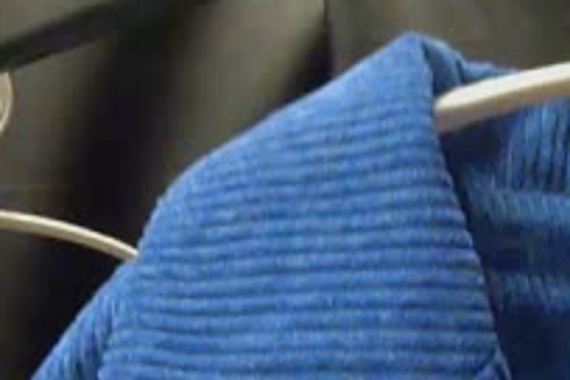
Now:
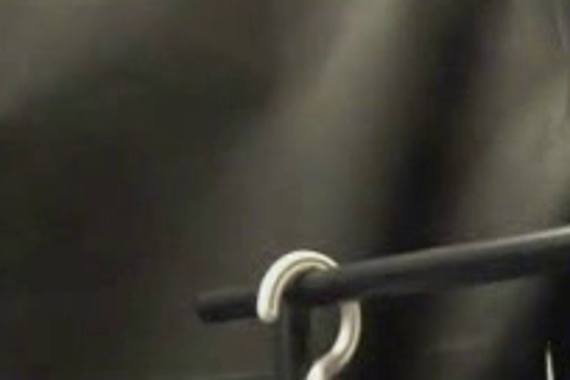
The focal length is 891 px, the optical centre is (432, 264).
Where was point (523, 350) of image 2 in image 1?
hidden
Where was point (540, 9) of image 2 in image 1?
out of view
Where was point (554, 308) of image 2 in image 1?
hidden
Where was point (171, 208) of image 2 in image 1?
out of view
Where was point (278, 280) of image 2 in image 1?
out of view
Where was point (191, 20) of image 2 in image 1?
out of view
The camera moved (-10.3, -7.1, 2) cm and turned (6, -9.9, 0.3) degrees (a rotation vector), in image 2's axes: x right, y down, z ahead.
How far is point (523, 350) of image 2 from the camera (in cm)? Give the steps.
Same point in image 1: hidden, so can't triangulate
Estimated depth ~ 76.8 cm
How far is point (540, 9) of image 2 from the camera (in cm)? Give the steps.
Same point in image 1: out of view, so can't triangulate
Estimated depth ~ 89.9 cm
